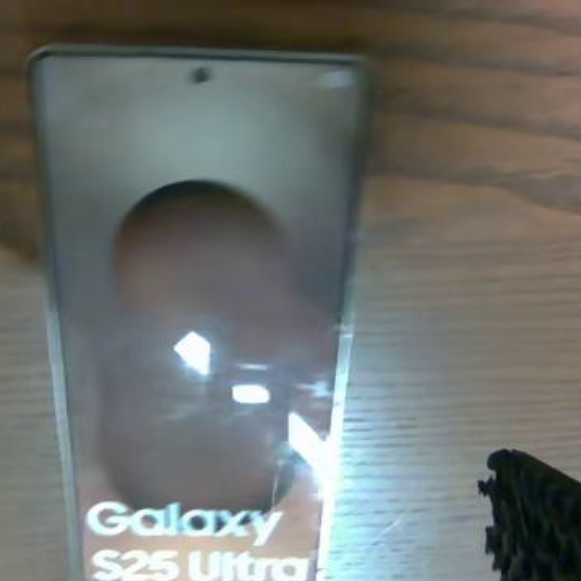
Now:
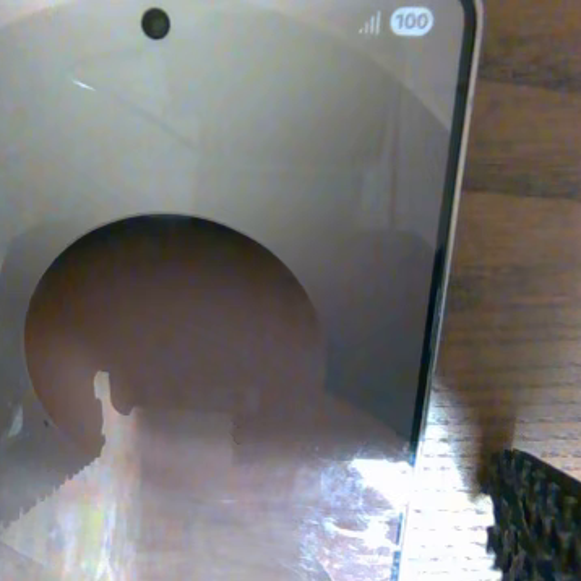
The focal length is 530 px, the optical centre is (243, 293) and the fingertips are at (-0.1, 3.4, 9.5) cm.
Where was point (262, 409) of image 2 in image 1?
[253, 298]
